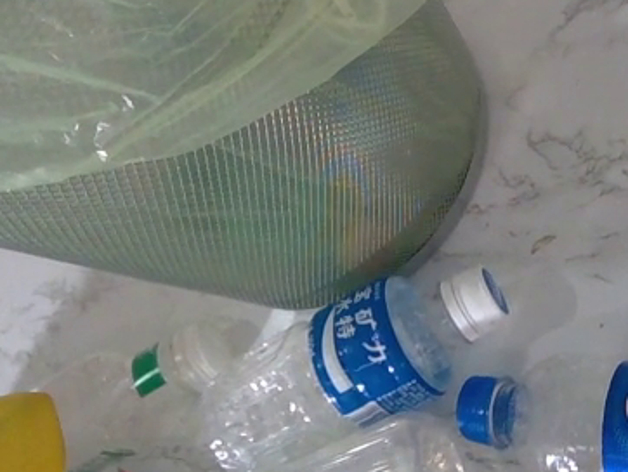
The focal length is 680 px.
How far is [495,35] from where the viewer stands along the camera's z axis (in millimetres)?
396

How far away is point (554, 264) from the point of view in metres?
0.341

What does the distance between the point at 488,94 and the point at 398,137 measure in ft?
0.374

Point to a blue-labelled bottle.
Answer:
(380, 356)

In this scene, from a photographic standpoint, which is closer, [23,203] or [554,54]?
[23,203]

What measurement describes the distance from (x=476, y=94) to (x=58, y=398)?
311mm

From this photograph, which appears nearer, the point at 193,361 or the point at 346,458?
the point at 346,458

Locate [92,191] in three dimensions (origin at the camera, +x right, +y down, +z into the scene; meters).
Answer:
(-0.071, -0.015, 0.224)

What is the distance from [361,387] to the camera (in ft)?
1.046

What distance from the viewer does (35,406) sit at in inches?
3.64

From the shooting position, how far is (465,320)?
314 mm

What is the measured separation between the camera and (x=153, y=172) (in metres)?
0.229

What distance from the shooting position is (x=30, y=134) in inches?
6.86

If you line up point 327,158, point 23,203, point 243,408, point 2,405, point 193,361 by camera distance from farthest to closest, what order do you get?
point 193,361 > point 243,408 > point 327,158 > point 23,203 > point 2,405

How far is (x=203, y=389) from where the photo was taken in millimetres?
411

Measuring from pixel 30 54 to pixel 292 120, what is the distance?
105 mm

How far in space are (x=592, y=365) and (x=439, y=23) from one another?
0.584 ft

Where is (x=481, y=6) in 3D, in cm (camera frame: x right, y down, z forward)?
(10.4, -14.3, 40.8)
